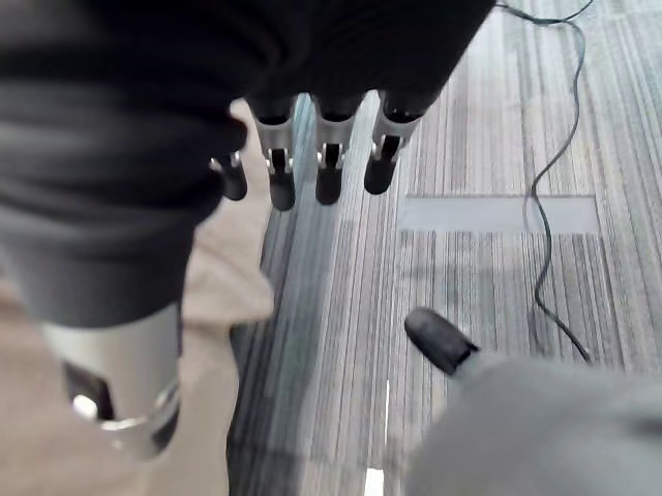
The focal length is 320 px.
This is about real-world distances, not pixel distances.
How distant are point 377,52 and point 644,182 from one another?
0.733 m

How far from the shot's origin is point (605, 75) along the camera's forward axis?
657mm

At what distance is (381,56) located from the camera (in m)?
0.072

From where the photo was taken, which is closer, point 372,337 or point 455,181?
point 372,337

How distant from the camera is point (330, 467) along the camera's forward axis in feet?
1.639

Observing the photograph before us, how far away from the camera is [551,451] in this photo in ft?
0.424

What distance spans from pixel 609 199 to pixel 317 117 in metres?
0.643

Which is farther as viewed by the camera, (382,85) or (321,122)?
(321,122)

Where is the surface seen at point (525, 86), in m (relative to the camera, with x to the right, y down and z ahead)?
(0.434, -0.388, 0.696)

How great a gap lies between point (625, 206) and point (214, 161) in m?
0.687

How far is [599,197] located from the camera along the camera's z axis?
563 millimetres

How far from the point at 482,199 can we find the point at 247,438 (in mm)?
601

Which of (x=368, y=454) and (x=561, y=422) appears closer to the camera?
(x=561, y=422)

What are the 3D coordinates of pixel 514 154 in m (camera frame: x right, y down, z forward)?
(0.374, -0.220, 0.638)

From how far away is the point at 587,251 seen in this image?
0.534m

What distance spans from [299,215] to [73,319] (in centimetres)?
65.9

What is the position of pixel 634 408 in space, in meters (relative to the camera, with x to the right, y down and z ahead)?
(0.121, 0.055, 0.125)

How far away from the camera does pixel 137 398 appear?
0.073m

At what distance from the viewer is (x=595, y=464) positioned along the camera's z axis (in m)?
0.116

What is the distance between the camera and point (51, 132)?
48mm

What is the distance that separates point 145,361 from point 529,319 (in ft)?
1.895

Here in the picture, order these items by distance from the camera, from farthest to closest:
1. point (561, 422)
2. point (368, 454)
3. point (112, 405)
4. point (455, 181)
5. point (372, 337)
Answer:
1. point (455, 181)
2. point (372, 337)
3. point (368, 454)
4. point (561, 422)
5. point (112, 405)

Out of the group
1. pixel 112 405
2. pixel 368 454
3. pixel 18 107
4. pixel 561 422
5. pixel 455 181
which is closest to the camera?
pixel 18 107
